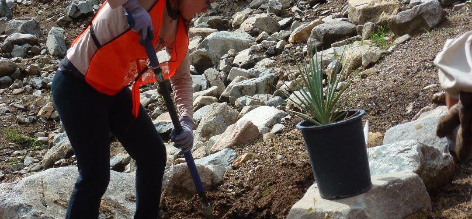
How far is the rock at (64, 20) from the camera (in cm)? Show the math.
Edges: (57, 23), (70, 17)
True span: about 31.4 cm
Apparent span = sqrt((70 - 57)^2 + (23 - 17)^2) = 14 px
Focal length: about 520 px
Depth = focal length * true span / apparent span = 520 * 31.4 / 14 = 1166.3 cm
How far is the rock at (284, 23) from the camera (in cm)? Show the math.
Edges: (279, 26), (293, 19)
True span: about 27.3 cm
Apparent span = sqrt((293 - 279)^2 + (26 - 19)^2) = 16 px
Depth = focal length * true span / apparent span = 520 * 27.3 / 16 = 887.2 cm
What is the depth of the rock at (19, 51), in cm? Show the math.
Edges: (10, 52), (27, 52)
True span: about 30.1 cm
Apparent span = 27 - 10 = 17 px
Depth = focal length * true span / apparent span = 520 * 30.1 / 17 = 920.7 cm
